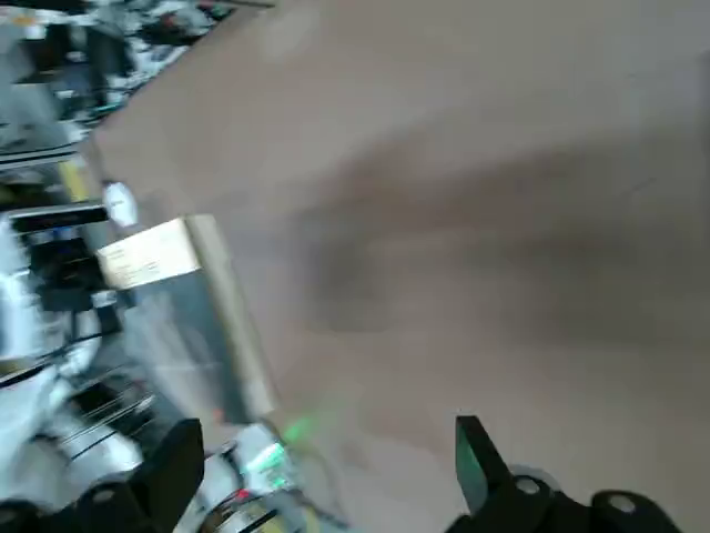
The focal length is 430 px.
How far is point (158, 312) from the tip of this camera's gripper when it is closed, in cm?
38.5

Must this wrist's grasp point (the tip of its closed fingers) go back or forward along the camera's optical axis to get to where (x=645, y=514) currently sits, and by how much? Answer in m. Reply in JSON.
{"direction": "back", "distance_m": 0.071}

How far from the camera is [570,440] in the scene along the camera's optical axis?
0.61m

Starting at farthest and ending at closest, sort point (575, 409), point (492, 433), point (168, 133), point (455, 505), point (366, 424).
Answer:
point (168, 133), point (366, 424), point (455, 505), point (492, 433), point (575, 409)

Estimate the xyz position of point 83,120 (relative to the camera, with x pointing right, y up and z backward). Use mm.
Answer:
(-837, 455, -1308)

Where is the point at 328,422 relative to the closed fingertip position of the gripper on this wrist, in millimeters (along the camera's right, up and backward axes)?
(-56, -308, -854)

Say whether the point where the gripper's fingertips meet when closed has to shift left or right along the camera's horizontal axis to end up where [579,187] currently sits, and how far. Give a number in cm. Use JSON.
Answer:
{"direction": "right", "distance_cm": 26.7}

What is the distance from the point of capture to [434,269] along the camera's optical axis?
0.67m

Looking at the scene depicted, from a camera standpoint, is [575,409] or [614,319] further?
[575,409]

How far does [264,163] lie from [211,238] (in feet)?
1.56

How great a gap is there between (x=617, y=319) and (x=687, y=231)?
0.13 m

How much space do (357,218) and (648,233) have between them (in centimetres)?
41.9

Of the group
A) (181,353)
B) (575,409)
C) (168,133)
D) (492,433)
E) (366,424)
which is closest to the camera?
(181,353)

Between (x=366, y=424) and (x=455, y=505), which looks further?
(x=366, y=424)

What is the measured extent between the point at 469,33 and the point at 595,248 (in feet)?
0.98

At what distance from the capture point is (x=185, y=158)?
1.04m

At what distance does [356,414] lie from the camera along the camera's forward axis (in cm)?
92.6

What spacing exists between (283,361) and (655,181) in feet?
2.76

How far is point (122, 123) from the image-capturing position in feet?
3.94

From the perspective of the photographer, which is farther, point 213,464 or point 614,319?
point 213,464

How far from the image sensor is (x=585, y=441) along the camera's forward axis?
0.60 metres

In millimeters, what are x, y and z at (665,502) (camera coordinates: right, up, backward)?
(397, -301, -549)

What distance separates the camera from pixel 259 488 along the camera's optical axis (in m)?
1.15

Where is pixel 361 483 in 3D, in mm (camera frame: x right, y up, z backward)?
(11, -506, -1006)

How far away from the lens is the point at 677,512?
1.784ft

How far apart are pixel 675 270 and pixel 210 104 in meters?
0.86

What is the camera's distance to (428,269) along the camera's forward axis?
674 mm
